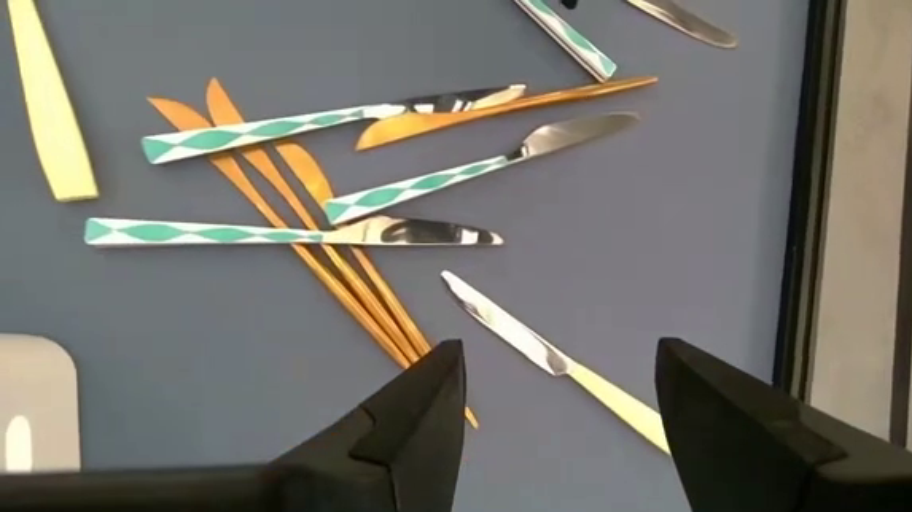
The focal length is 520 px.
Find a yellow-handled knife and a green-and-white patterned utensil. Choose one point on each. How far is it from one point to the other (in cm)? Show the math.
Yellow-handled knife: at (61, 151), depth ~ 26.7 cm
Green-and-white patterned utensil: at (379, 231), depth ~ 31.7 cm
Difference across the image ~ 15.8 cm
Depth difference = 31.7 - 26.7 = 5.0 cm
Total distance = sqrt(difference across the image**2 + depth difference**2) = sqrt(15.8**2 + 5.0**2) = 16.6 cm
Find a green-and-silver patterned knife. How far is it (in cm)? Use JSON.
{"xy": [557, 135], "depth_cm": 35.6}
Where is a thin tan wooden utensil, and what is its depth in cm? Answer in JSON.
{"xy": [405, 126], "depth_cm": 32.7}
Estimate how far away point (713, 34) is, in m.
0.398
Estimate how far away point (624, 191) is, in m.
0.369
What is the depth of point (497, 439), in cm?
33.3
